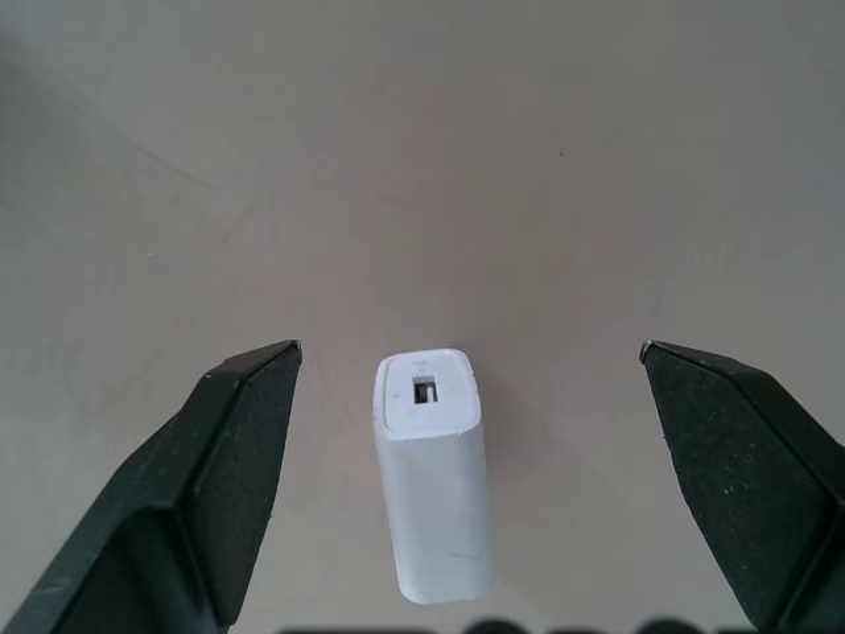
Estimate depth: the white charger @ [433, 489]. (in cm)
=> It's 10.7 cm away.
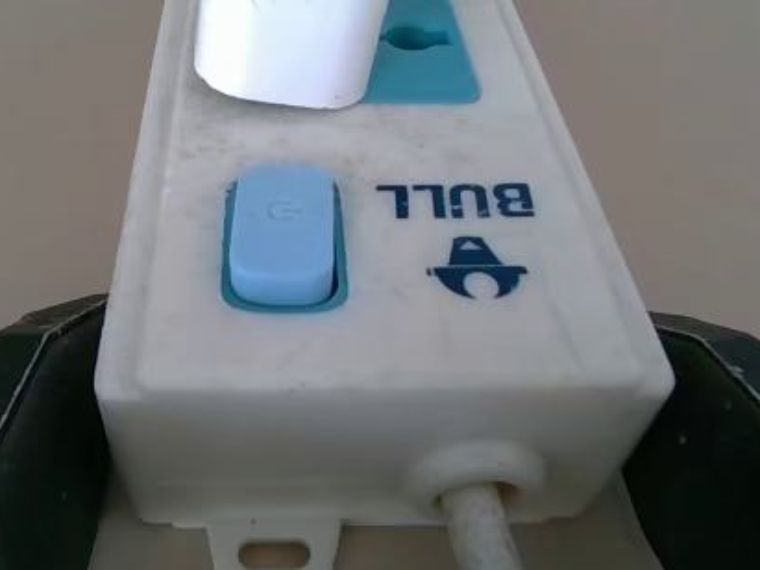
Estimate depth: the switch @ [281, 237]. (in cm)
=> It's 7.7 cm away.
